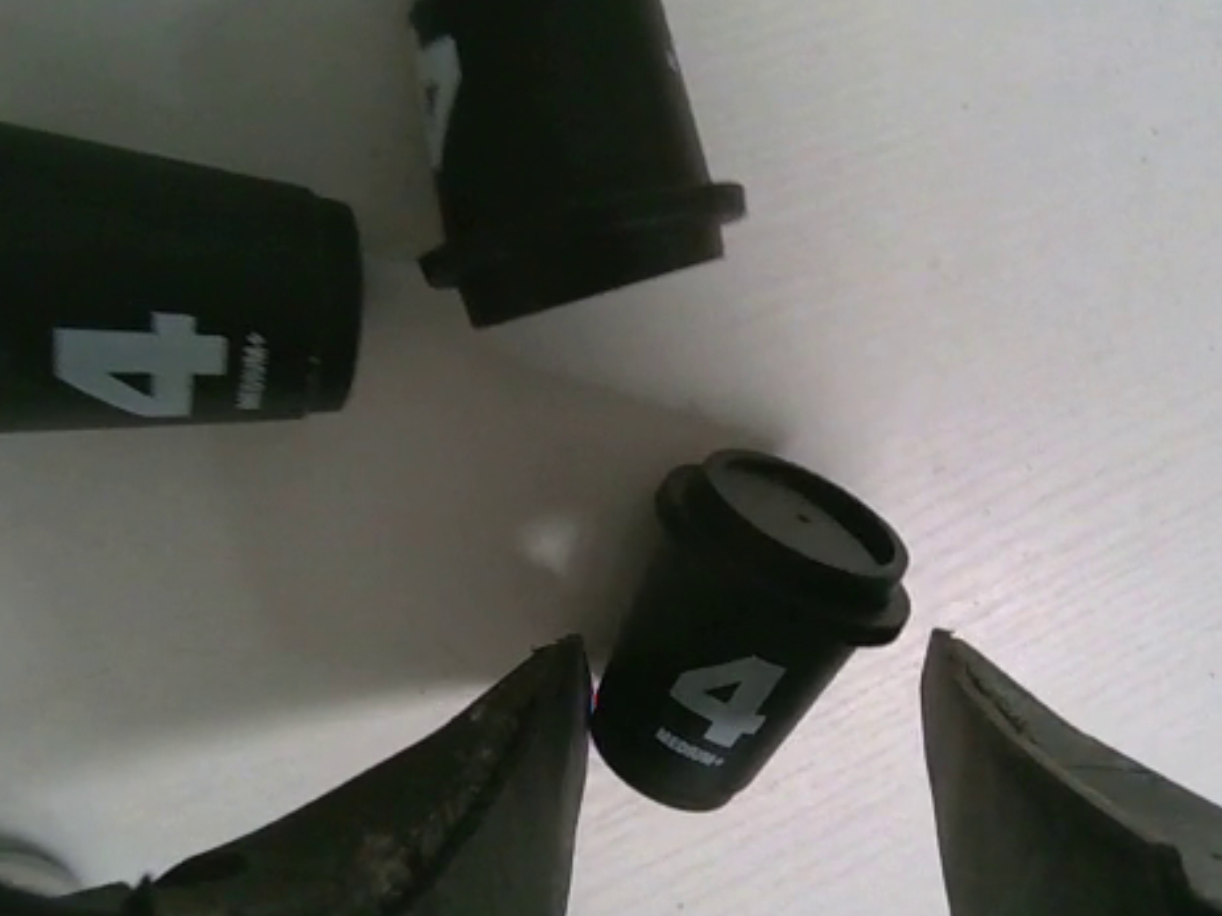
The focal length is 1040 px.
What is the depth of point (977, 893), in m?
0.11
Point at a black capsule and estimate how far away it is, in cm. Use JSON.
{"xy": [774, 576], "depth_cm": 11.9}
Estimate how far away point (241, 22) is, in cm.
11.2
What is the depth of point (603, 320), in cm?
13.5
